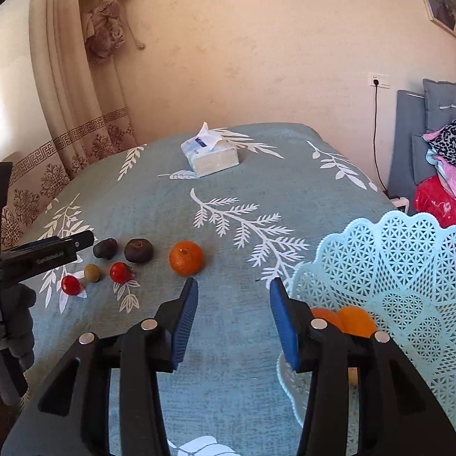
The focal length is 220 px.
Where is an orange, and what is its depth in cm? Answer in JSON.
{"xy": [186, 255], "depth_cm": 22.9}
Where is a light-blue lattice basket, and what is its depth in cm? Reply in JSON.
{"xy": [399, 257], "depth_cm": 17.2}
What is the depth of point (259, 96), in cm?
101.4
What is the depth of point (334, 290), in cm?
17.9
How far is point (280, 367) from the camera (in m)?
0.114
